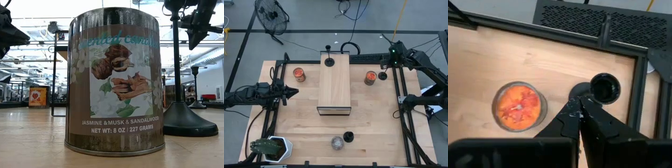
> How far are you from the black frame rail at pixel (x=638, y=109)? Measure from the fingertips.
~25.7 cm
